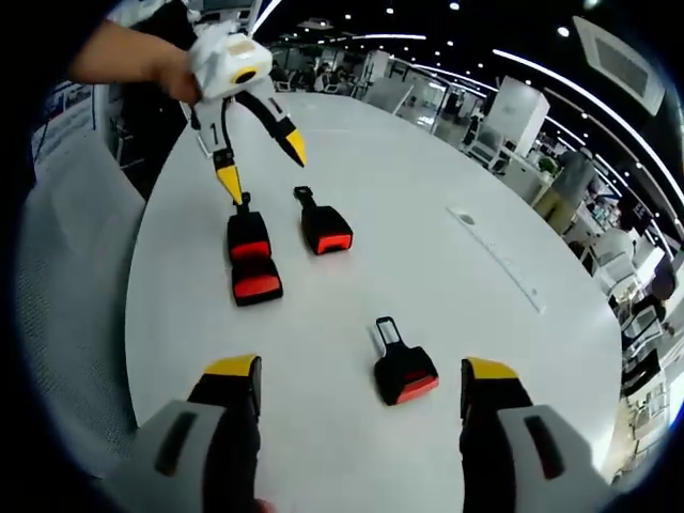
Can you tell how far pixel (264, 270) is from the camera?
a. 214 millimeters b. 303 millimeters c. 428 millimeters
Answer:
a. 214 millimeters
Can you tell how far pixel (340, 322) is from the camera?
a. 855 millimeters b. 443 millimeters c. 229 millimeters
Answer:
c. 229 millimeters
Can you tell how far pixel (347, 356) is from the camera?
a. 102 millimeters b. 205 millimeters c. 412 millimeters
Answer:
b. 205 millimeters
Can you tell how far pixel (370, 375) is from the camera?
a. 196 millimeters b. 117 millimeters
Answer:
a. 196 millimeters
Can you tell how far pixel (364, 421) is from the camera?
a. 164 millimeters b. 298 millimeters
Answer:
a. 164 millimeters
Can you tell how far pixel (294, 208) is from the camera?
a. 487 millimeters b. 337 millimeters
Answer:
b. 337 millimeters
